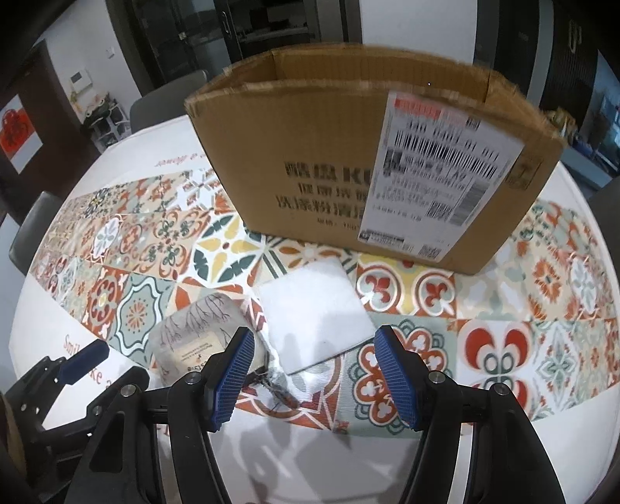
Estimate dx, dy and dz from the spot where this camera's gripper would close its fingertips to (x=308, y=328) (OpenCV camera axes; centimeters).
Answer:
(-0.5, 1.1, 5.0)

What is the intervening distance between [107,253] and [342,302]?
1.157ft

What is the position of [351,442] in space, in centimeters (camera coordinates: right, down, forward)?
(2.7, 12.5, 13.6)

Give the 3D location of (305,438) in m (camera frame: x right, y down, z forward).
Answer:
(-0.006, 0.124, 0.141)

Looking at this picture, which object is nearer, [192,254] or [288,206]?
[288,206]

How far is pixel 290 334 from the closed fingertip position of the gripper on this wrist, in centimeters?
5.6

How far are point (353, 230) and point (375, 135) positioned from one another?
0.086 m

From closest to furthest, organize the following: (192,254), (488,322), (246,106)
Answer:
(246,106) → (488,322) → (192,254)

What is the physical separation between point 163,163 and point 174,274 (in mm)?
284

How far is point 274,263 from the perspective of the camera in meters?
0.217

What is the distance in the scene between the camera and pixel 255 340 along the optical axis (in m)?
0.178

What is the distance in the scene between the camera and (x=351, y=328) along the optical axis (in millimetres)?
175

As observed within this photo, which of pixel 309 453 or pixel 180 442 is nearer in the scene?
pixel 180 442

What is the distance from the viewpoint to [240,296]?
20.4cm

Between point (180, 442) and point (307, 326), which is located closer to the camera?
point (180, 442)

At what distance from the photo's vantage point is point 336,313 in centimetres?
18.3

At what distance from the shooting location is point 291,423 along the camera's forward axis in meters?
0.148

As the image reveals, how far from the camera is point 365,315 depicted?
0.587 ft

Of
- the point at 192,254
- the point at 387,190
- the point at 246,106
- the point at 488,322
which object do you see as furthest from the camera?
the point at 192,254

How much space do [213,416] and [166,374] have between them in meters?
0.134

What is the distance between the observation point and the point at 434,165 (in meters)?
0.107

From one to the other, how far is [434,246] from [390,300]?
2.19 inches

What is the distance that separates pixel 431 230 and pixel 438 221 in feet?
0.035

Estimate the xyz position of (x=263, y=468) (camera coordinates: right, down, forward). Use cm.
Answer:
(-3.8, 15.2, 13.0)

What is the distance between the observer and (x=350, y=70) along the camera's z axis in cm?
17.4

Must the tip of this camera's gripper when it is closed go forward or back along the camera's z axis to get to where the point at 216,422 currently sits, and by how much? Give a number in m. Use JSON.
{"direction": "back", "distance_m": 0.066}

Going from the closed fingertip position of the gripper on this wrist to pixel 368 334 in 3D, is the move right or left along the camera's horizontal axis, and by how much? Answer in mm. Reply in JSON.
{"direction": "right", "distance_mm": 40}
